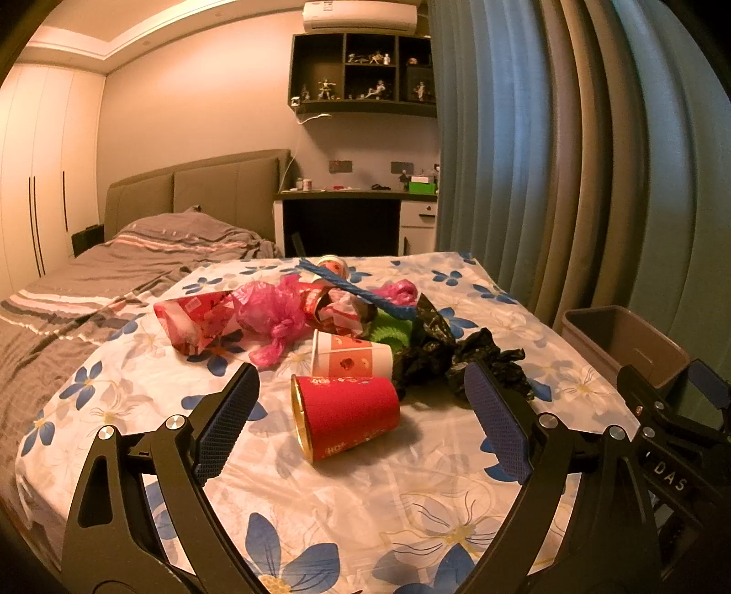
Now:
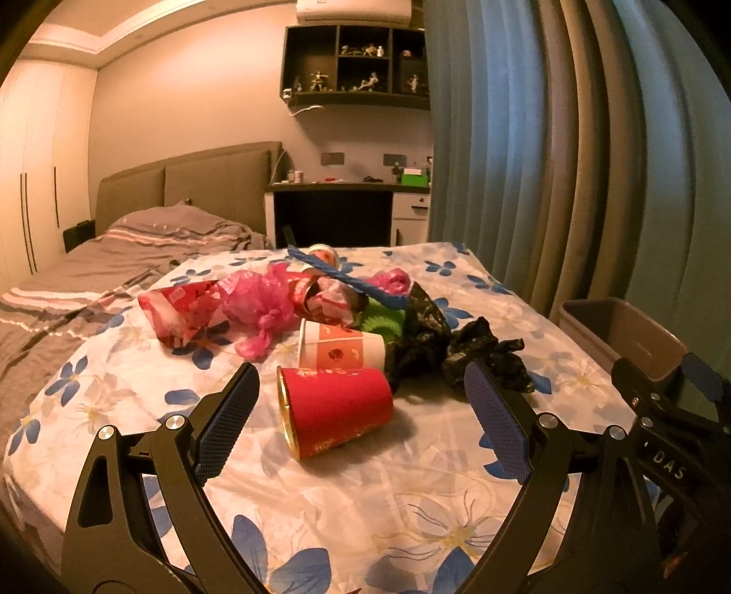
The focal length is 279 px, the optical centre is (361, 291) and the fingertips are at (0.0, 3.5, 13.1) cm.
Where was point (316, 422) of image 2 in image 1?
[329, 427]
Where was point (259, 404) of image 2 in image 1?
[271, 409]
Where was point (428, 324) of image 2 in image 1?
[434, 334]
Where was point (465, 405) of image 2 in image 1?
[467, 412]
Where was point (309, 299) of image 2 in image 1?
[320, 310]
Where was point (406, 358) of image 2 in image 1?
[412, 367]
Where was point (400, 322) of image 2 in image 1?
[407, 333]
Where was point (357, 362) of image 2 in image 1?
[367, 371]
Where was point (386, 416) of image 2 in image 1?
[393, 421]
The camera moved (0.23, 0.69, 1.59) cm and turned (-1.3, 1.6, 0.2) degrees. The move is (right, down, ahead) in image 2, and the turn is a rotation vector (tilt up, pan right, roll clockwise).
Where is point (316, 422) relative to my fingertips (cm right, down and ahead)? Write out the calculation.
Match in image 1: (329, 427)
Lens distortion: small
Without the rotation = (329, 427) rotated by (1.3, -1.6, -0.2) degrees = (322, 420)
Disparity in x = 322 - 316 = 6 px, too small to triangulate
Depth ≈ 17.9 cm
Right of the camera ≈ -3.2 cm
Down from the camera ≈ 9.2 cm
Offset = (right, down, depth) - fingertips = (-3.2, 9.2, 17.9) - (0.0, 3.5, 13.1) = (-3.2, 5.7, 4.8) cm
Would closing now pinch that exact spot? no
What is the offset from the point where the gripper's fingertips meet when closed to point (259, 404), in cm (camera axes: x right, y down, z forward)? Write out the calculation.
Match in image 1: (271, 409)
Lens distortion: too large to triangulate
Depth ≈ 24.6 cm
Right of the camera ≈ -10.2 cm
Down from the camera ≈ 11.2 cm
Offset = (right, down, depth) - fingertips = (-10.2, 11.2, 24.6) - (0.0, 3.5, 13.1) = (-10.2, 7.7, 11.5) cm
Would closing now pinch that exact spot? no
